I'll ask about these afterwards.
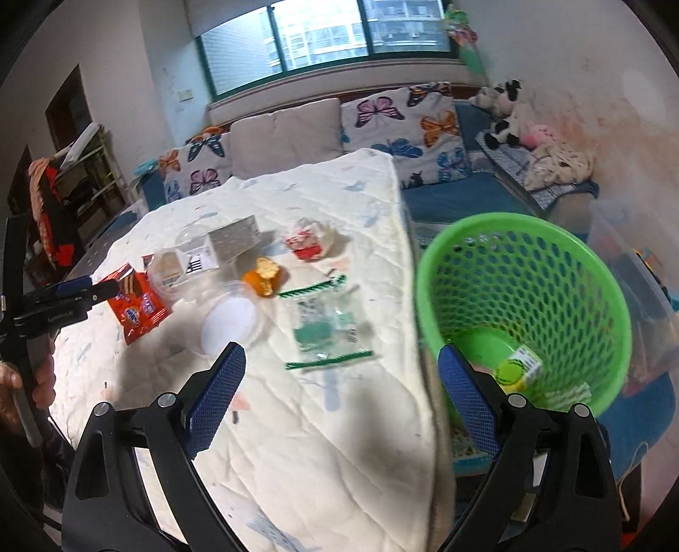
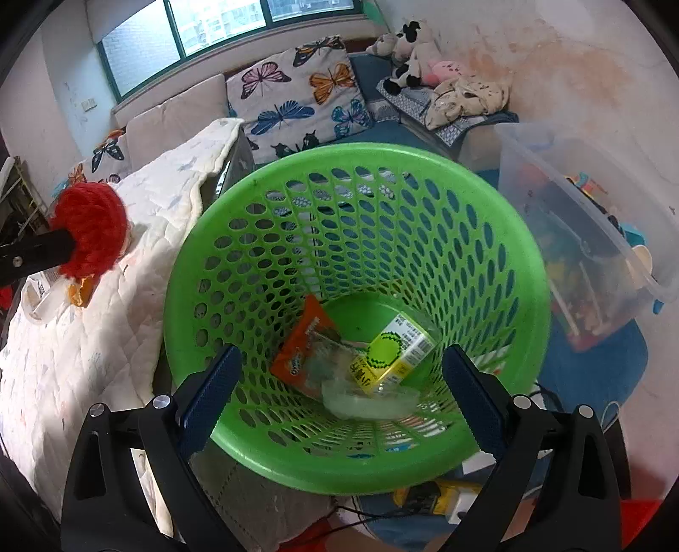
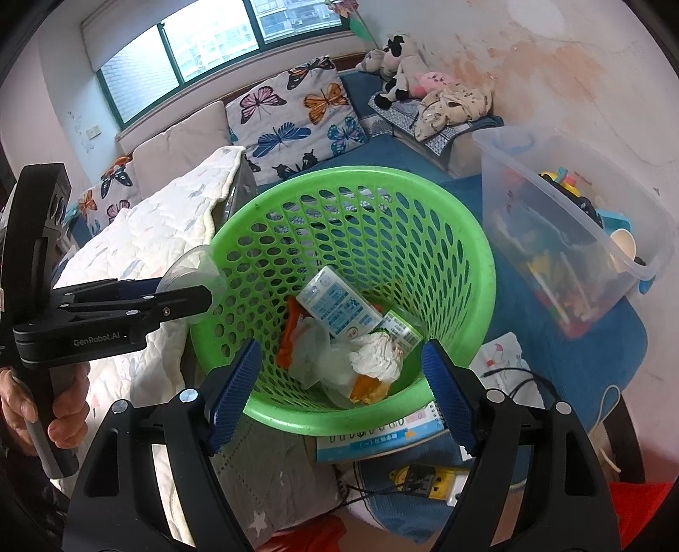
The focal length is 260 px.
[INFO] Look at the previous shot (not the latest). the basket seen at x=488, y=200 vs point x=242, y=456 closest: point x=242, y=456
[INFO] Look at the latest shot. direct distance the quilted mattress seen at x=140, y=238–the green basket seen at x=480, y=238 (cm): 51.1
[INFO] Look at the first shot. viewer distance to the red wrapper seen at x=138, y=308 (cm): 27.4
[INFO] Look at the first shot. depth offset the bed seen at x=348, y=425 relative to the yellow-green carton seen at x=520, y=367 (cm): -13.9
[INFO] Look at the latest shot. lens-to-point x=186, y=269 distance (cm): 16.6
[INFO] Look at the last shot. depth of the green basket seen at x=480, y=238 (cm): 19.2
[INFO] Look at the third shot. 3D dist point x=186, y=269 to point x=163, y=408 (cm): 12.5
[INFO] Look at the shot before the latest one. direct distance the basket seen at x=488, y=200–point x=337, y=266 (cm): 21.6
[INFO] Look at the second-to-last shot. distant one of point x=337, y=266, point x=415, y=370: point x=337, y=266
